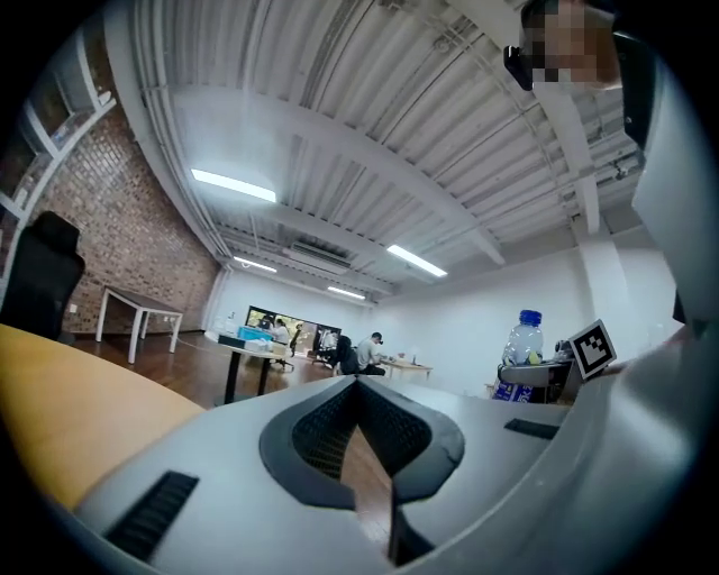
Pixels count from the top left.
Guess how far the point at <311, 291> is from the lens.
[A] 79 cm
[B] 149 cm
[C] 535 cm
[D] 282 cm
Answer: [C] 535 cm
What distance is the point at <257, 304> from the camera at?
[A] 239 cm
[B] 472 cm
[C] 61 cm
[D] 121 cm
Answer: [B] 472 cm
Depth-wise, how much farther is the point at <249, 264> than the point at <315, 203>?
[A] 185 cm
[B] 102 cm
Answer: [A] 185 cm
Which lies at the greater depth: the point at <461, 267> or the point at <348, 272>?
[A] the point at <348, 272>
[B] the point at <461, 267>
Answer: [A] the point at <348, 272>
